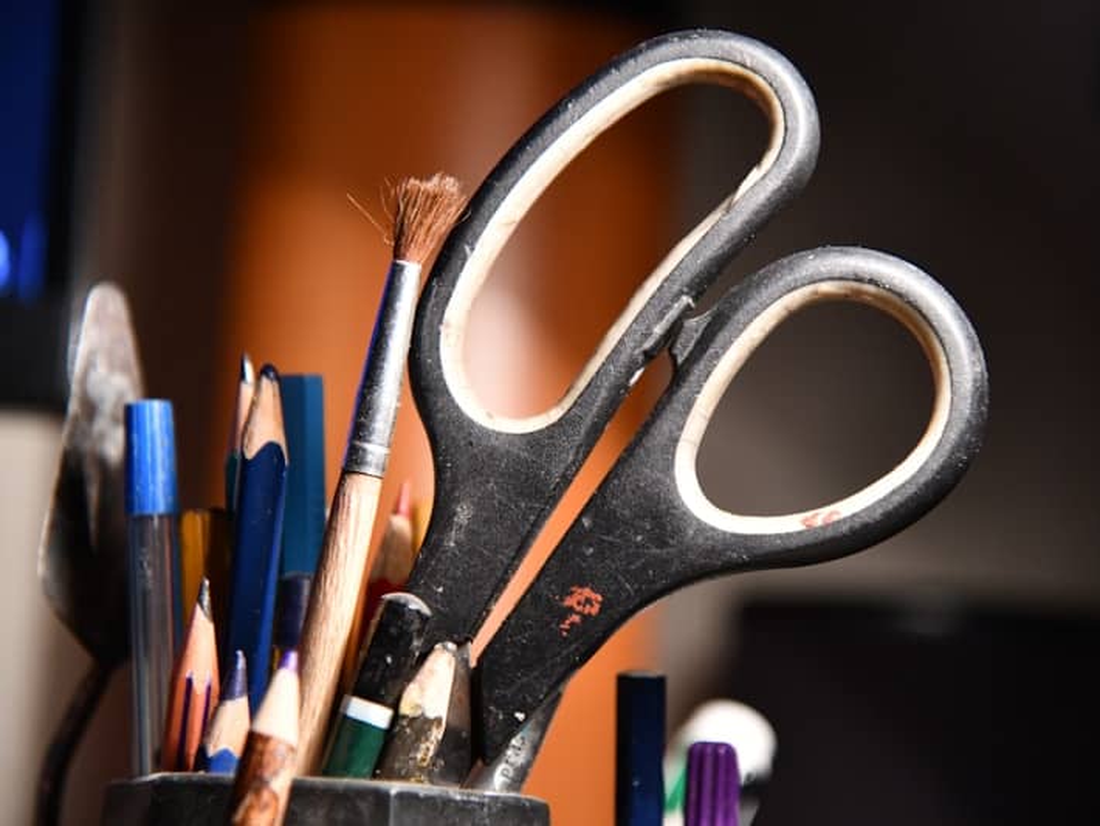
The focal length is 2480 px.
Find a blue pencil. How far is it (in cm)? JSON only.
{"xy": [259, 535], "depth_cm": 37.7}
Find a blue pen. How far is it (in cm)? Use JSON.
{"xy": [151, 569], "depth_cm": 38.9}
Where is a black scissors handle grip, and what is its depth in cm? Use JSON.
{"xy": [561, 436], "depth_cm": 36.7}
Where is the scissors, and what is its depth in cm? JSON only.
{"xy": [705, 360], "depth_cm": 36.7}
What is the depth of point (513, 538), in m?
0.363
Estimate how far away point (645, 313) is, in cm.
36.9
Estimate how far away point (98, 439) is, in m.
0.419
